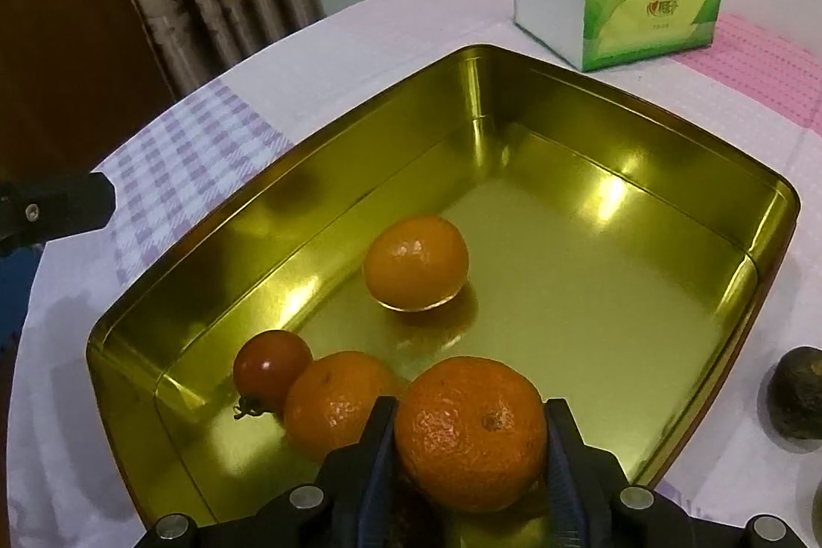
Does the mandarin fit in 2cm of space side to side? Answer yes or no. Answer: no
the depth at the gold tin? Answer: 18.5cm
